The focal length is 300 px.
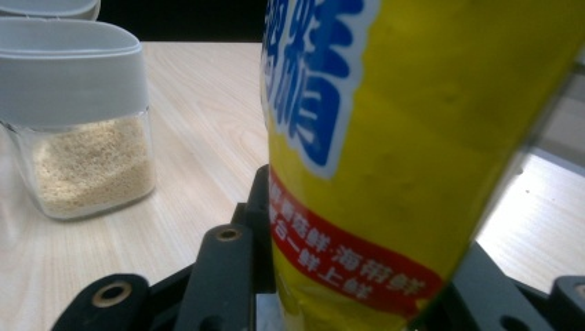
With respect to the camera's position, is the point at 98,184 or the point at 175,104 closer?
the point at 98,184

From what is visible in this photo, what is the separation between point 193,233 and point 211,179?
0.062 metres

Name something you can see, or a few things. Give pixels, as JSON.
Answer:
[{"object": "yellow pouch", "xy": [414, 138]}]

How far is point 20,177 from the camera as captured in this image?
0.693ft

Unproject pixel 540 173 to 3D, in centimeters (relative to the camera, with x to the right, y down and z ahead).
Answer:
(30.7, 1.0, 36.8)

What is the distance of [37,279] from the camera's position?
0.499ft

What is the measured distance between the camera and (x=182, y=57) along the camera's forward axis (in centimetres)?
50.6

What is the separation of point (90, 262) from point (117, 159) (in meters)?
0.061

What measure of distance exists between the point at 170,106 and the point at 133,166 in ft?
0.559

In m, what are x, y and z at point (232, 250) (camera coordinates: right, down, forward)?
(-0.014, 0.020, 0.070)

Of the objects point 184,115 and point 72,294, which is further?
point 184,115

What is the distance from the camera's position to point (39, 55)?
0.135m

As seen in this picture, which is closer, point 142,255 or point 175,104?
point 142,255

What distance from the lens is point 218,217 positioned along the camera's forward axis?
8.27 inches

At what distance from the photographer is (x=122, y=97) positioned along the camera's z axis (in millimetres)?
163

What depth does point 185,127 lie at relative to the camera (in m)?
0.313

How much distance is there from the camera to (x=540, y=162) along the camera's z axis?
398mm

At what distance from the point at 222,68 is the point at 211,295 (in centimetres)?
48.3
